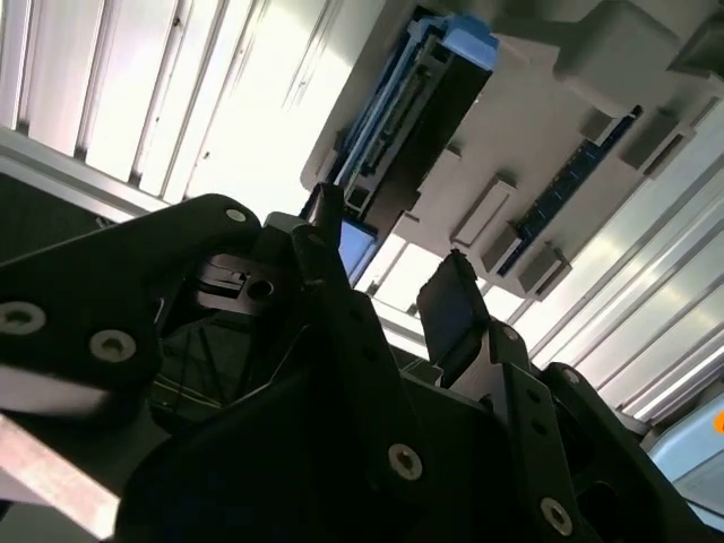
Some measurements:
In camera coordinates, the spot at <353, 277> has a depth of 17 cm.
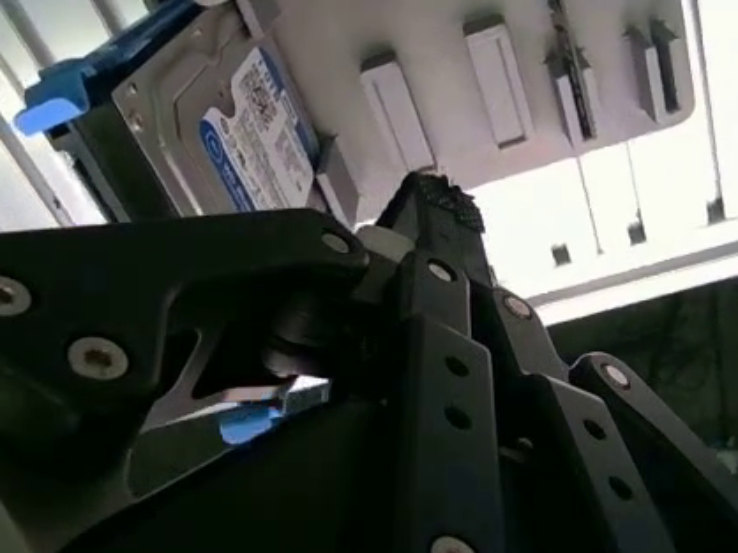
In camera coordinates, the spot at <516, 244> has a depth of 36 cm.
